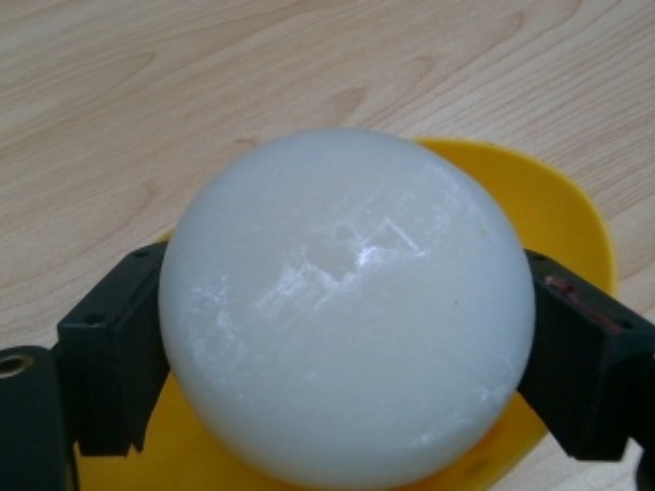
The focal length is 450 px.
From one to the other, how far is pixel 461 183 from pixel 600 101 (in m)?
0.15

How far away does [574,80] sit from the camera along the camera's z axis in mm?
192

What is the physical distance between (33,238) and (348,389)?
0.468 feet

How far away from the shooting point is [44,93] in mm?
177

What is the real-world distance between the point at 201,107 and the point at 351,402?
5.87 inches

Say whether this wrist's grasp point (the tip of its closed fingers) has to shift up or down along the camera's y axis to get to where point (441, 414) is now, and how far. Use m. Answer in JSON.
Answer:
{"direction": "down", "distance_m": 0.017}

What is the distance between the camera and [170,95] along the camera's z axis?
0.588ft

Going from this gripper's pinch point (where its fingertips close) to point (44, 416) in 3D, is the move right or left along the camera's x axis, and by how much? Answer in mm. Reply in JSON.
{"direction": "left", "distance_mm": 35}

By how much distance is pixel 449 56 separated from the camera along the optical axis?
19.4 centimetres

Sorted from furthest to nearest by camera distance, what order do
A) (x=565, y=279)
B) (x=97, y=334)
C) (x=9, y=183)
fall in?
(x=9, y=183) > (x=565, y=279) > (x=97, y=334)

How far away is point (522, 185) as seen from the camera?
11.1 centimetres

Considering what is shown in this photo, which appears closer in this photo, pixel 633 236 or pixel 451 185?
pixel 451 185

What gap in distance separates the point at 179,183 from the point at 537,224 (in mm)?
120

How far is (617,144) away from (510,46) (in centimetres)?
6.0

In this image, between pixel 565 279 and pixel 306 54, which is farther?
pixel 306 54

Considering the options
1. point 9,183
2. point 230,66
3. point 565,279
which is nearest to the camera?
point 565,279

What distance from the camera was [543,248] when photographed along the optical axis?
11.1 centimetres

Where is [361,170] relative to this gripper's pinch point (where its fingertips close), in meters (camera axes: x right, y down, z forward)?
(0.006, -0.020, -0.038)

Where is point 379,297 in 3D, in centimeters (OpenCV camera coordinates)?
(0.8, 0.8, 6.8)

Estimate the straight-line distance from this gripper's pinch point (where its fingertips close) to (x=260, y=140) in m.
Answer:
0.08

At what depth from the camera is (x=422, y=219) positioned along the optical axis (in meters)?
0.07

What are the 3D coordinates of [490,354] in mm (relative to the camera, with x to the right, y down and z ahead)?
(24, 17, 69)

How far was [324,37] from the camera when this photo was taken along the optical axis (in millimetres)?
195

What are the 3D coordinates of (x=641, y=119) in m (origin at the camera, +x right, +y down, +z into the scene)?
(0.123, -0.050, 0.185)

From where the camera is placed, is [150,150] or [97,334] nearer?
[97,334]

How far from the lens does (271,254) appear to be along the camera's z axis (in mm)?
69

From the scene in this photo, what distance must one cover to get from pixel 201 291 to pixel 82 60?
0.556 ft
